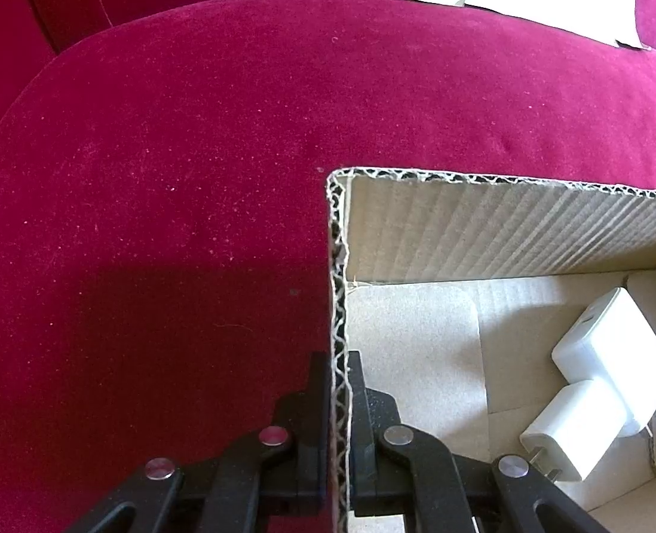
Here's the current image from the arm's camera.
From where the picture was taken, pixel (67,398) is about 12.4 cm away.
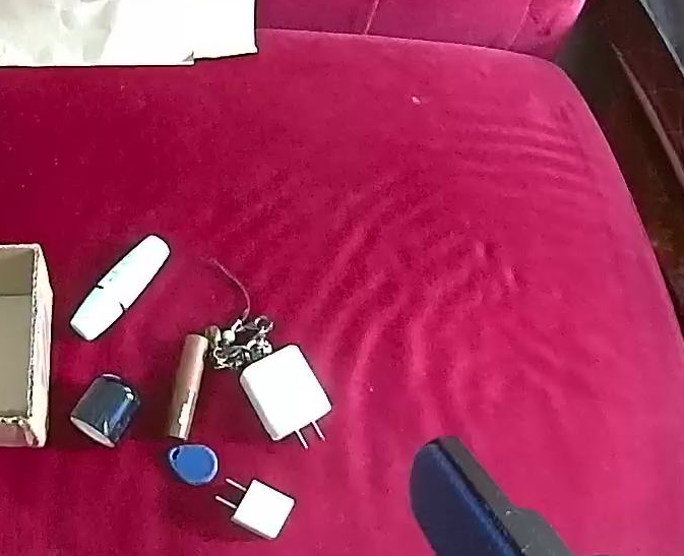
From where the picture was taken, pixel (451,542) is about 10.5 cm away.
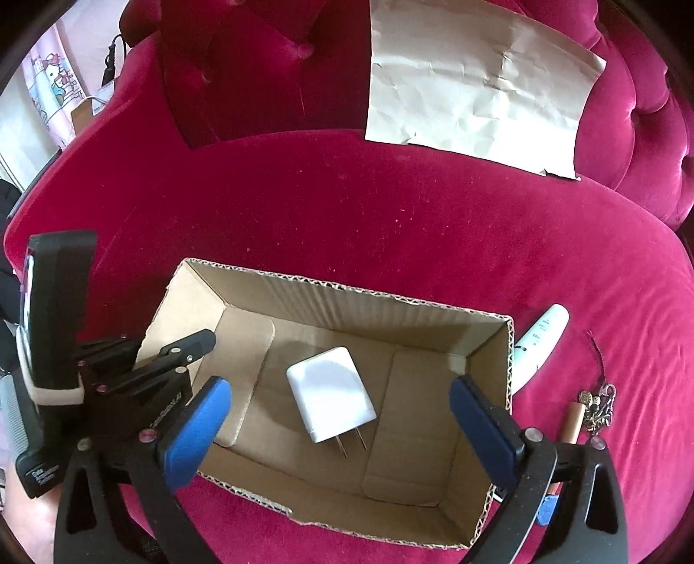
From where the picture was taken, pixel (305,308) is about 17.1 cm away.
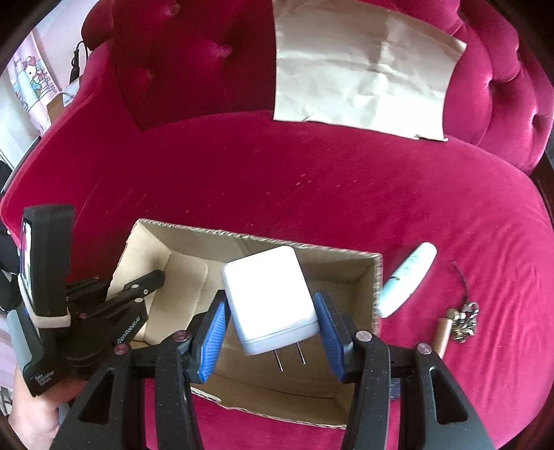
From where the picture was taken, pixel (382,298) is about 16.7 cm away.
